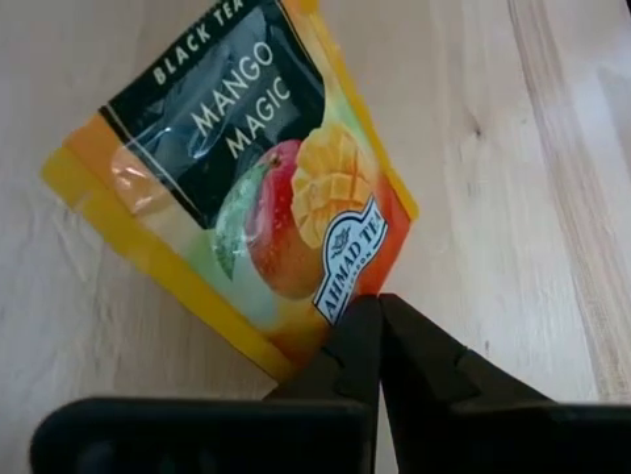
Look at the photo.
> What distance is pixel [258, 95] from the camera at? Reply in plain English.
The z-distance from the camera to pixel [258, 95] is 8.6cm.
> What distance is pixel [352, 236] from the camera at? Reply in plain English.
The z-distance from the camera to pixel [352, 236] is 9.7cm.
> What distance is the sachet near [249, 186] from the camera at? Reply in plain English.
The z-distance from the camera to the sachet near [249, 186] is 8.5cm.
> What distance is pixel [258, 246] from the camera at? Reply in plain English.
The z-distance from the camera to pixel [258, 246] is 8.5cm.
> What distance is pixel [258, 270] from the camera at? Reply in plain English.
The z-distance from the camera to pixel [258, 270] is 8.5cm.
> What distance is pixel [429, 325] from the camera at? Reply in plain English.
The z-distance from the camera to pixel [429, 325] is 8.3cm.
